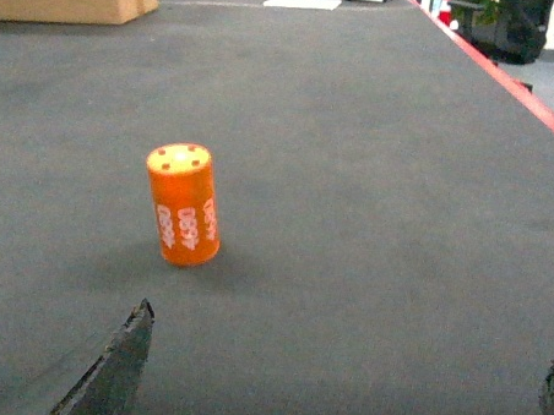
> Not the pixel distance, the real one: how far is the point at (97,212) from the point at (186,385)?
approximately 0.210 meters
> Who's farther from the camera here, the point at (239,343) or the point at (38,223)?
the point at (38,223)
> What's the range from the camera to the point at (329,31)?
approximately 1.144 meters
